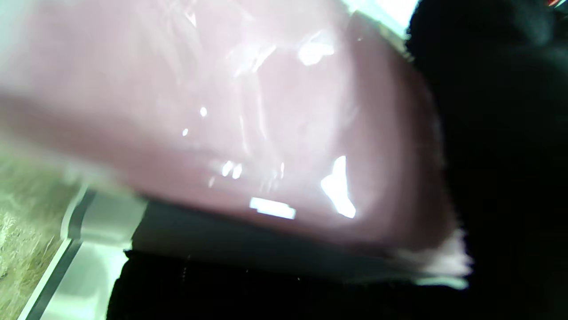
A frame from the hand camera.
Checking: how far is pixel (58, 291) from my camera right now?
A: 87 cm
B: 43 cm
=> B
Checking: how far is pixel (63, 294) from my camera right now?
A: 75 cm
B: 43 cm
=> B
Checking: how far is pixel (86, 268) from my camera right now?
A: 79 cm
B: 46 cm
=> B
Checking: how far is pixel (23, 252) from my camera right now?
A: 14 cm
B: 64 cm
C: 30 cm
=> C
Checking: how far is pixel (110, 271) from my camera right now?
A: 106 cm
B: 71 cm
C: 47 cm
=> C
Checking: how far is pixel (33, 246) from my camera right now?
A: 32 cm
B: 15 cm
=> A
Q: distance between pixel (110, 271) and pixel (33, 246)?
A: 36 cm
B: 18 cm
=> B
